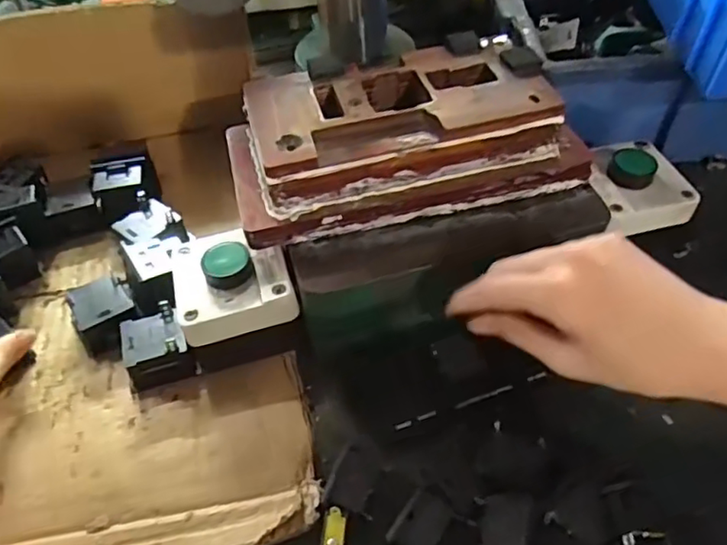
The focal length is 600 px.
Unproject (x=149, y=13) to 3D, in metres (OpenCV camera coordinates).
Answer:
(-0.163, -0.197, 0.459)

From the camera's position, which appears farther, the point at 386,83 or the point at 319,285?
the point at 386,83

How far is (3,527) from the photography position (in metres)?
0.32

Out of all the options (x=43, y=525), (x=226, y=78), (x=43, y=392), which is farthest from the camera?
(x=226, y=78)

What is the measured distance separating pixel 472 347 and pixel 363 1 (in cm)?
27.7

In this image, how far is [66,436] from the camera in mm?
349

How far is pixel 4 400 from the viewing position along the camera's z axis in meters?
0.36

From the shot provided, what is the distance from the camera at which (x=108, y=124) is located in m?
0.52

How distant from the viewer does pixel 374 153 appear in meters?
0.34

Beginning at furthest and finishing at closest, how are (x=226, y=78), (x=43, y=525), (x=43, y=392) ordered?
(x=226, y=78)
(x=43, y=392)
(x=43, y=525)

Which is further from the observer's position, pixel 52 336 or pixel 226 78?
pixel 226 78

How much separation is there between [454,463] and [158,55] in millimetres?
382

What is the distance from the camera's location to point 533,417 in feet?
1.10

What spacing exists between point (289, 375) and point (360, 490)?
0.274 ft

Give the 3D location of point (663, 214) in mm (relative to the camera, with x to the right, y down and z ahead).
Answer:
(191, -37, 385)

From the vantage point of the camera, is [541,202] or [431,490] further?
[541,202]

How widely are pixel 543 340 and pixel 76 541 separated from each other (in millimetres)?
260

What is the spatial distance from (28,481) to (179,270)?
0.463 feet

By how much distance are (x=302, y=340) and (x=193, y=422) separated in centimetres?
8.1

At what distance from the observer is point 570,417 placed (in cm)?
34.0

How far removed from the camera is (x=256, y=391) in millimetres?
366

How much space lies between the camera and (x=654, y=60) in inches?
16.16

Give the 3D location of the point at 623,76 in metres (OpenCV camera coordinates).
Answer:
(0.179, -0.135, 0.416)
